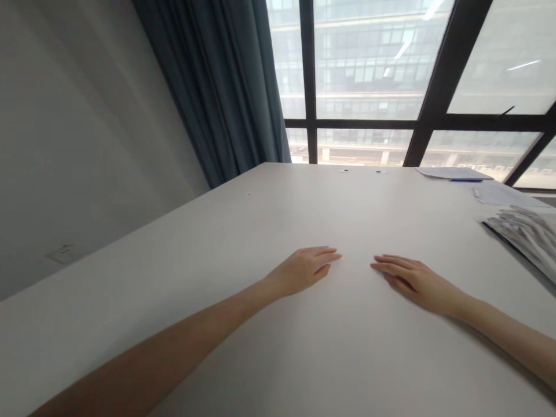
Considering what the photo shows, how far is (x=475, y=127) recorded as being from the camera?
91.2 cm

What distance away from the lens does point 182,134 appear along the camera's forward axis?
55.17 inches

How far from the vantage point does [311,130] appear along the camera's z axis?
1.342 m

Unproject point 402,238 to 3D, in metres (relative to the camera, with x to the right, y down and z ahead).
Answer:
(0.309, 0.102, 0.392)

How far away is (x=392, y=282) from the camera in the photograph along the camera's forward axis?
0.274 meters

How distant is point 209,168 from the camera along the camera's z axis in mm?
1543

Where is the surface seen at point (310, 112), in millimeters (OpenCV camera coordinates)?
(229, -878, 1234)

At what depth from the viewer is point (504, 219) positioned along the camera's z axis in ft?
1.023

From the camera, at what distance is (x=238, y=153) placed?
1.434 meters

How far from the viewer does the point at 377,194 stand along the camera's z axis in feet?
1.991

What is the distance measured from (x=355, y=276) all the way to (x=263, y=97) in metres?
1.391

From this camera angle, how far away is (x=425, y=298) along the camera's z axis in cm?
22.3

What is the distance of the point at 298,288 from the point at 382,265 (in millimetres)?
157

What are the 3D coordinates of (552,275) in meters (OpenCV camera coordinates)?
(0.465, 0.157, 0.196)

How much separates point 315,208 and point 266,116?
3.380 feet

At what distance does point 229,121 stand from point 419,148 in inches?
52.85
